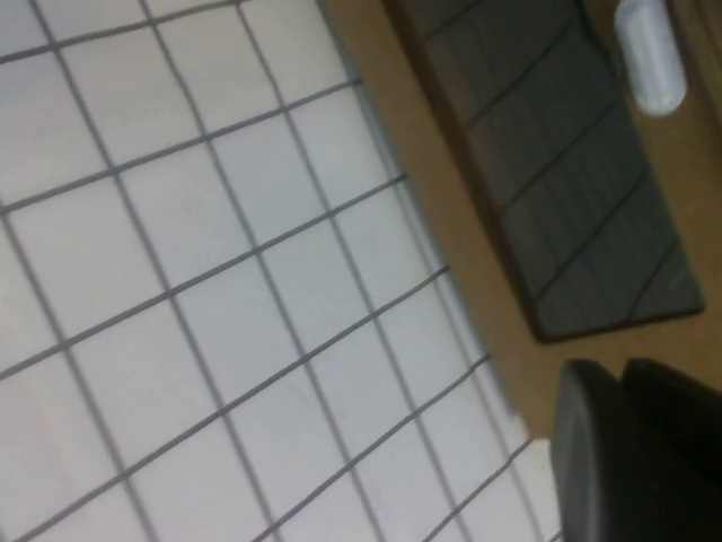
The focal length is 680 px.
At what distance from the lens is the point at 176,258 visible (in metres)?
0.269

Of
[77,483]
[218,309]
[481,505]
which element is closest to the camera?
[77,483]

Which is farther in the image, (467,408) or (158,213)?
(467,408)

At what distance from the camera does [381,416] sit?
306 mm

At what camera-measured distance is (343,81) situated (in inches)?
13.41

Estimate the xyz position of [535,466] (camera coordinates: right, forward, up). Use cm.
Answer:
(9.5, 35.4, -9.7)

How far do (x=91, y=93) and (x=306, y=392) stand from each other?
0.146 m

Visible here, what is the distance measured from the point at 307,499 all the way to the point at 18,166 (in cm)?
16.8

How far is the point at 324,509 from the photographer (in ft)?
0.925

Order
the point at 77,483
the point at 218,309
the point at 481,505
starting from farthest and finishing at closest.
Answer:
1. the point at 481,505
2. the point at 218,309
3. the point at 77,483

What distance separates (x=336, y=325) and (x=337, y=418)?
41mm

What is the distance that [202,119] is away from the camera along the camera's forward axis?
0.948ft

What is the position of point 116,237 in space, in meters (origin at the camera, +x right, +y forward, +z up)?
(-0.088, 0.258, 0.015)

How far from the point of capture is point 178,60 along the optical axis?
0.289 m

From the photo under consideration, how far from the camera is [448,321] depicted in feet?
1.127

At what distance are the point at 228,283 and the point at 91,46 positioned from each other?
106mm

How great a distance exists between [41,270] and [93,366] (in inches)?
1.50

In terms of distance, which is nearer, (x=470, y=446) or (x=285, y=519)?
(x=285, y=519)

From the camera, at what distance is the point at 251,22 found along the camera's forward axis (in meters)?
0.317

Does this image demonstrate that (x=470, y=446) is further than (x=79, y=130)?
Yes

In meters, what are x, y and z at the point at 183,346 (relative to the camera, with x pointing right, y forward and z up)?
(-0.065, 0.263, -0.026)

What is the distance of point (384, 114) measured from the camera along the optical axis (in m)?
0.354

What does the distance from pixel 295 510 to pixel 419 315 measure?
0.369ft
